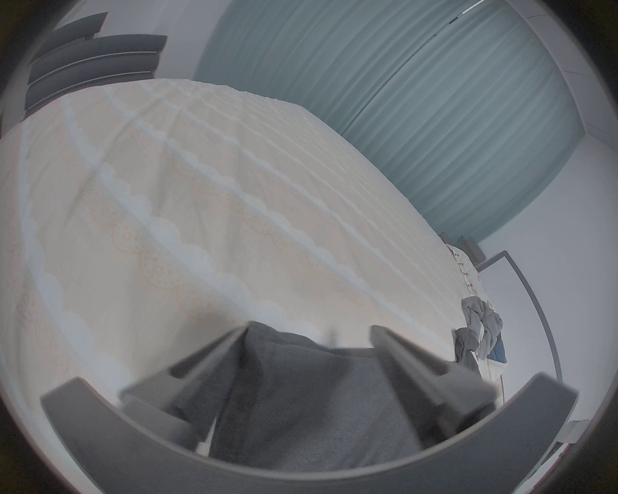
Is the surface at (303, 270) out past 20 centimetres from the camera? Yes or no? No.
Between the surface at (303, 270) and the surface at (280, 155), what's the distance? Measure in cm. Approx. 19.4 centimetres.
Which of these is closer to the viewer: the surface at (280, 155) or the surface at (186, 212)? The surface at (186, 212).
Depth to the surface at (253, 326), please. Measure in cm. Approx. 8.9 centimetres.
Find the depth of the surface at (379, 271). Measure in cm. Approx. 21.2 centimetres.
